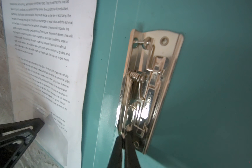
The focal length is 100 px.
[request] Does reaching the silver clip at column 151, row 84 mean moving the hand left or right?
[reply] right
